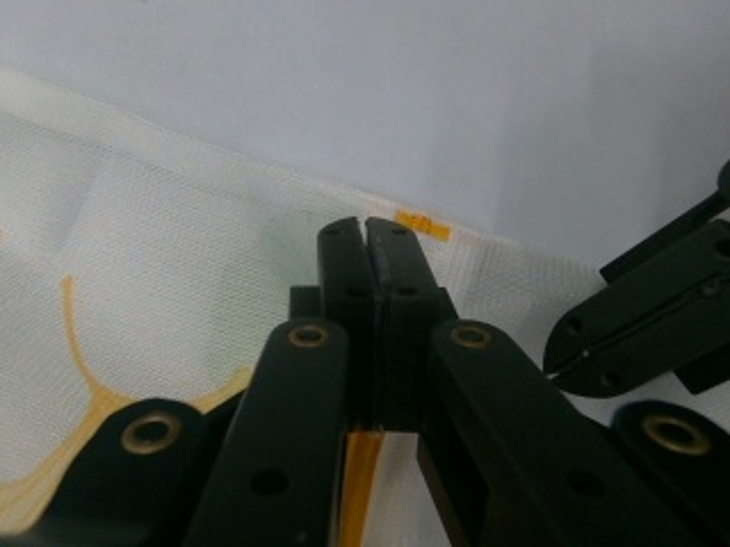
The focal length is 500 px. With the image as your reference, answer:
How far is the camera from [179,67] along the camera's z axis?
0.135 m

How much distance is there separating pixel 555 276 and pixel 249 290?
0.073 metres

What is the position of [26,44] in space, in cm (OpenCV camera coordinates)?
(-9.6, -6.5, 13.2)

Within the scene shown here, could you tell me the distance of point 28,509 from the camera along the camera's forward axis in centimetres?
9.6

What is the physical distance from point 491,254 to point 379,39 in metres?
0.073

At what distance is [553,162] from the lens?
137 mm

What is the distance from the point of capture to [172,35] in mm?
139

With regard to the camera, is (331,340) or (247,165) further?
(247,165)

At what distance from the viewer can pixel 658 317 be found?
94 millimetres

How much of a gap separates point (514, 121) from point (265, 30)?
0.076 metres

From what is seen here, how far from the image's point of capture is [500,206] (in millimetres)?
131

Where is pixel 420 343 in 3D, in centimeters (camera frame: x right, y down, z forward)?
(0.9, 1.1, 7.9)

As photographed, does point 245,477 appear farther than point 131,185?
No

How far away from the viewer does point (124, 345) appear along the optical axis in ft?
0.356

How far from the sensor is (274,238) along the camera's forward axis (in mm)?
121

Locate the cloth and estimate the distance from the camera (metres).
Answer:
[74, 249], 0.114 metres

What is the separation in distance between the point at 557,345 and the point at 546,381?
4.3 cm

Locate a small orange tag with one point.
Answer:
(423, 226)

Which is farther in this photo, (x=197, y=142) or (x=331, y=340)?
(x=197, y=142)
